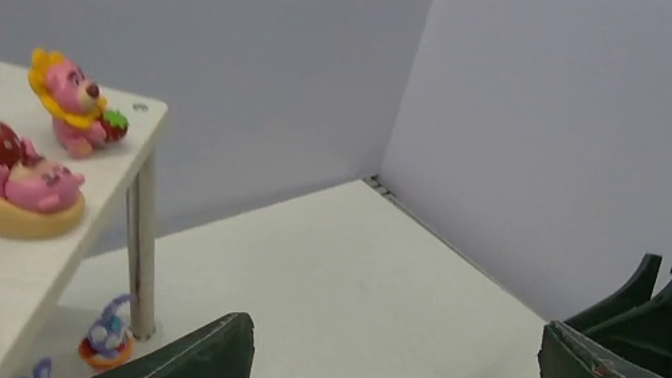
* **end effector to the thin metal leg at (141, 192) axial:** 274 mm.
* **the flower toy at (87, 125) sideways correction:** 216 mm left.
* **side offset from the jaws to the thin metal leg at (141, 192):** 248 mm left.
* **sensor-to-flower toy at (87, 125) distance:** 350 mm.
